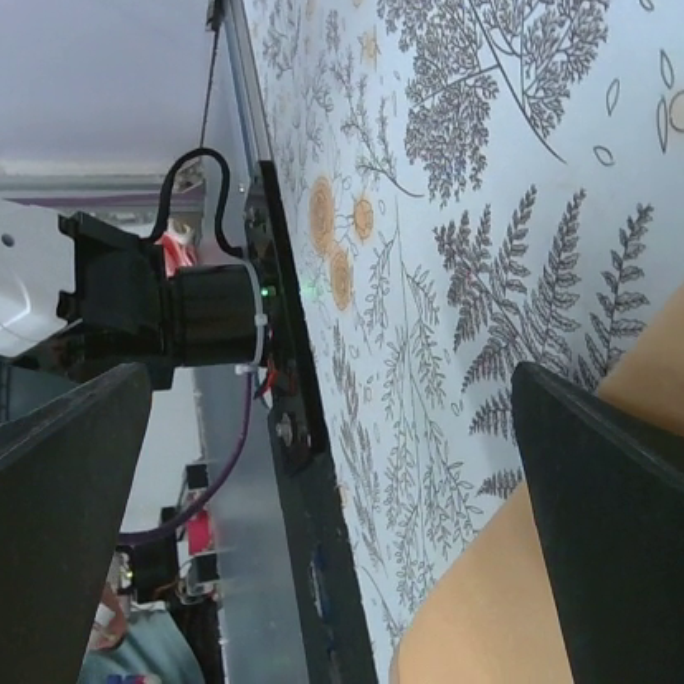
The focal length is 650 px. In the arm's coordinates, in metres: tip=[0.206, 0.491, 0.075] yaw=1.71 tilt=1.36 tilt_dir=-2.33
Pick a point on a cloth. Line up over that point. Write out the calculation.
Cloth: pixel (534, 93)
Going straight down, the gripper lands at: (530, 369)
Gap right in the image ≈ 0.007 m
Gap up in the image ≈ 0.069 m
Image right, in the arm's axes = (cos(yaw), sin(yaw)) = (cos(1.71), sin(1.71)) = (-0.139, 0.990)
Image up, in the arm's axes = (-sin(yaw), cos(yaw)) = (-0.990, -0.139)
Move = gap right · image right + gap up · image up = 0.007 · (-0.139, 0.990) + 0.069 · (-0.990, -0.139) = (-0.069, -0.003) m
Target = tip + move = (0.206, 0.491) + (-0.069, -0.003) = (0.137, 0.488) m
Distance to move = √((-0.069)² + (-0.003)²) = 0.069 m
Lined up already (within 0.02 m)? 0.069 ≥ 0.02, so no
